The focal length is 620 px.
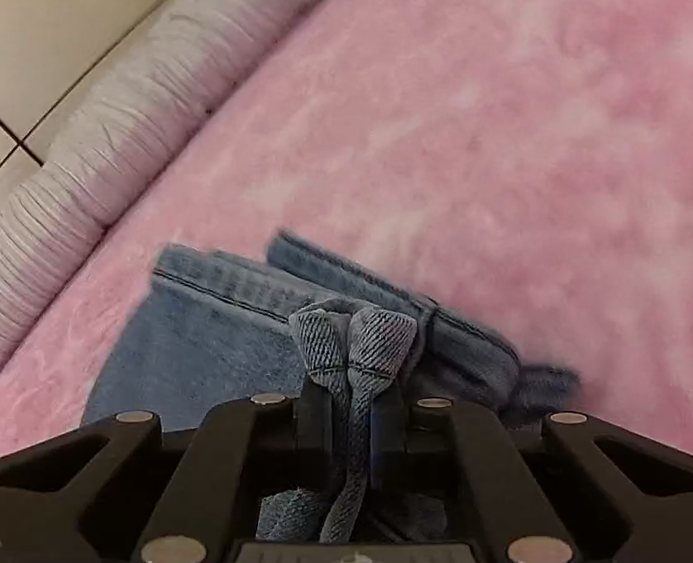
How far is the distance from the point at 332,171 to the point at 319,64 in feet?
0.872

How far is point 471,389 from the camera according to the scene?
13.6 cm

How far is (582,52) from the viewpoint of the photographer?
27.7 centimetres

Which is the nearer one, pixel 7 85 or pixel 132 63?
pixel 132 63

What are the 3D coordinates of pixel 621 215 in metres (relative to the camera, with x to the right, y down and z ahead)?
(0.092, -0.021, 0.193)

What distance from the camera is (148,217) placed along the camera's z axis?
2.389ft

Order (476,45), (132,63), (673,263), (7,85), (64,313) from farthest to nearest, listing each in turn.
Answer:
(7,85), (132,63), (64,313), (476,45), (673,263)

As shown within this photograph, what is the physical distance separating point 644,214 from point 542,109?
106mm

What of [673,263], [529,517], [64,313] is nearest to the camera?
[529,517]

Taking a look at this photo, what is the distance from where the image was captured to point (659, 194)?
18.4 centimetres

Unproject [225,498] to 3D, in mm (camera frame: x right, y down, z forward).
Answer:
(-14, 26, 69)

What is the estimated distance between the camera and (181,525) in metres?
0.064

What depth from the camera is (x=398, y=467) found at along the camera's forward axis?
9.3 centimetres

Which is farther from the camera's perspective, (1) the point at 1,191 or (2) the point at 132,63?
(1) the point at 1,191

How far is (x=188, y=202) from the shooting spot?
64.9cm

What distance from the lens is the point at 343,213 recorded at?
0.366 meters

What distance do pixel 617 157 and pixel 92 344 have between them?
51.7 cm

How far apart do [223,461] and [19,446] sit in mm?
572

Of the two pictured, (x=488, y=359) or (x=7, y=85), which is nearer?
(x=488, y=359)

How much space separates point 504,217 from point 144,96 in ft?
2.411

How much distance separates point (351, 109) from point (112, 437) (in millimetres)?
430

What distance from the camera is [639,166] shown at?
20.0cm

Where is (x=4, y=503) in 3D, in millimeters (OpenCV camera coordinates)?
(-41, 27, 63)
